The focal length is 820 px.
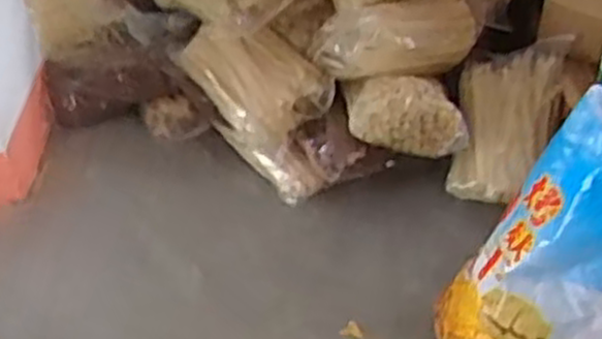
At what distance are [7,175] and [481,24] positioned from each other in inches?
45.48

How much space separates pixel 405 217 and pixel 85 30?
982mm

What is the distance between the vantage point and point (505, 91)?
1867mm

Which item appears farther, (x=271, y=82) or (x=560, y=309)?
(x=271, y=82)

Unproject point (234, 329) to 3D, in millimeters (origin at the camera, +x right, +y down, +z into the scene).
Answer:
(-142, 344, 1755)

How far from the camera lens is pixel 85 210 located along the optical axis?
1.834 metres

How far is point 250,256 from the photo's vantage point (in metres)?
1.824

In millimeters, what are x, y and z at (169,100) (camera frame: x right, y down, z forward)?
(-334, -175, 2086)

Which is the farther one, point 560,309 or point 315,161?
point 315,161

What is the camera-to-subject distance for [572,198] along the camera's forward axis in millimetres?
1239

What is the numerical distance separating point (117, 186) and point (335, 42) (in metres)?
0.588

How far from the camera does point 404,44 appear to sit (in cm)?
180.5

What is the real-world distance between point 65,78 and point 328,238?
77.7cm

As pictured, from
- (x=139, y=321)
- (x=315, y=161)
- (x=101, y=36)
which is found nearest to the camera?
(x=139, y=321)

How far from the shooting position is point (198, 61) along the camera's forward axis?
1.939m

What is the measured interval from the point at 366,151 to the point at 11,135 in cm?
82.7

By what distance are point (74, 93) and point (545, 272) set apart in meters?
1.280

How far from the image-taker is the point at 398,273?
73.36 inches

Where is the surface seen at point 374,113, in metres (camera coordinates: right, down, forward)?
(0.151, -0.116, 1.734)

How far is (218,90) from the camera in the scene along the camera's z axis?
1938 millimetres

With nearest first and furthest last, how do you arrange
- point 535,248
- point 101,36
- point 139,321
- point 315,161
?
1. point 535,248
2. point 139,321
3. point 315,161
4. point 101,36

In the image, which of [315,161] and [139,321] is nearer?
[139,321]

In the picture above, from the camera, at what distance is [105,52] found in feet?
6.582
